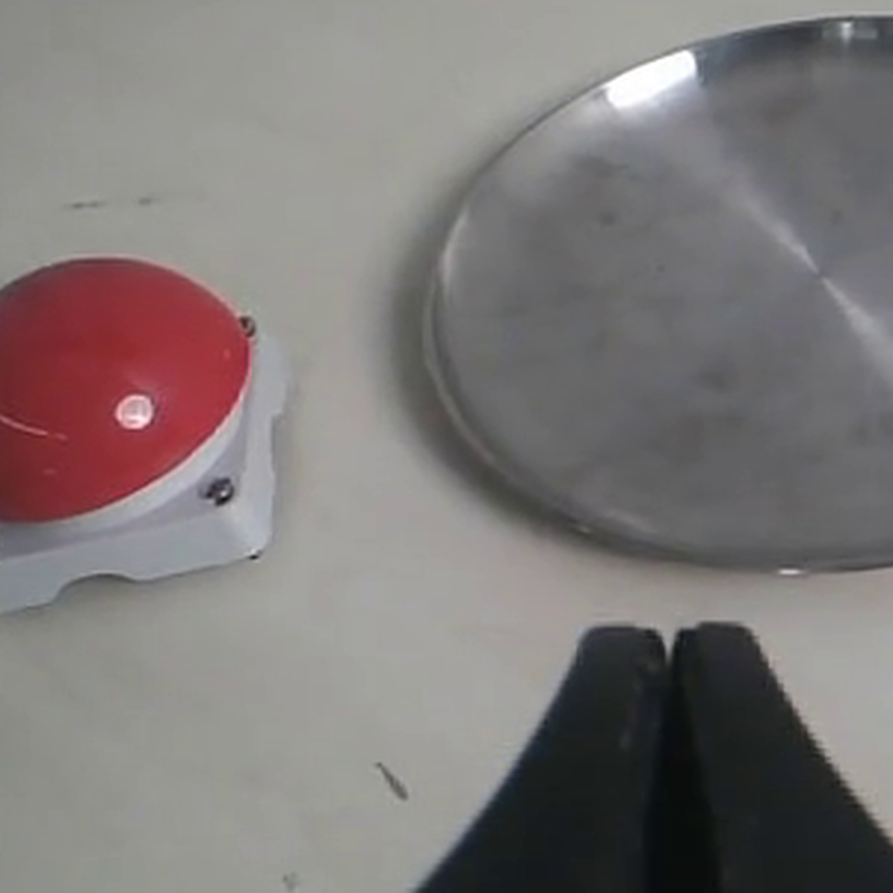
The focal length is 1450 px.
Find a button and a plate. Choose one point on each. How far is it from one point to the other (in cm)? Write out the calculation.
Button: at (90, 385), depth: about 37.5 cm
Plate: at (847, 279), depth: about 45.8 cm
Difference across the image: about 20.7 cm
Depth difference = 45.8 - 37.5 = 8.3 cm
Straight-line distance = sqrt(difference across the image^2 + depth difference^2) = sqrt(20.7^2 + 8.3^2) = 22.3 cm
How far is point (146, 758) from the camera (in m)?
0.378
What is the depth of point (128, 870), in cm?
35.7
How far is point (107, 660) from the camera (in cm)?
40.3
